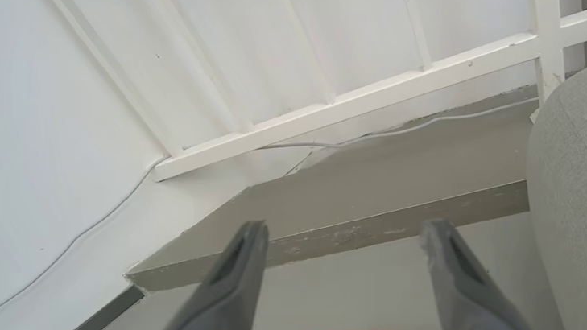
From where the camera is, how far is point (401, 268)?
694 mm

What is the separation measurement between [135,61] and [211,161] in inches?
10.41

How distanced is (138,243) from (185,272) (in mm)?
143

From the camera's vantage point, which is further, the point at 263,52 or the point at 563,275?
the point at 263,52

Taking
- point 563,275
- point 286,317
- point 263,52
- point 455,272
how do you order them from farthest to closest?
point 263,52
point 286,317
point 563,275
point 455,272

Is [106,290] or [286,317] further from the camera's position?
[106,290]

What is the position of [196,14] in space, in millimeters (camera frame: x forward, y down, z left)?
(956, -343, 217)

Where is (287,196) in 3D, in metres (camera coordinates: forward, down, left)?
(0.954, 0.077, 0.009)

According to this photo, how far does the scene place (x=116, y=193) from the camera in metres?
0.939

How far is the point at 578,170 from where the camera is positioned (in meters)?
0.309

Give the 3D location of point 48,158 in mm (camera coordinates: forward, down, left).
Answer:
(863, -12, 501)

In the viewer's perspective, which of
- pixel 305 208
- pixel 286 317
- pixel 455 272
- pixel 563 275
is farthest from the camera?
pixel 305 208

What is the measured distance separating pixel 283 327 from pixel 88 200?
527 millimetres

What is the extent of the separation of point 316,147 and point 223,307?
3.381 feet

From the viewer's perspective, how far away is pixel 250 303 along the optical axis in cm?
8.9

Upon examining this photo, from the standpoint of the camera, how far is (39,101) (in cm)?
83.7

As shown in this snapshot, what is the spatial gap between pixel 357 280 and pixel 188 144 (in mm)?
524

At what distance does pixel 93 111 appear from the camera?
2.897 feet

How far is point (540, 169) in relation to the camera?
38.9 centimetres

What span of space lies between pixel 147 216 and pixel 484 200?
76.0 centimetres

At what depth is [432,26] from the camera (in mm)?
905

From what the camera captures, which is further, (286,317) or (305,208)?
(305,208)

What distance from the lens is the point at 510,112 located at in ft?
2.665
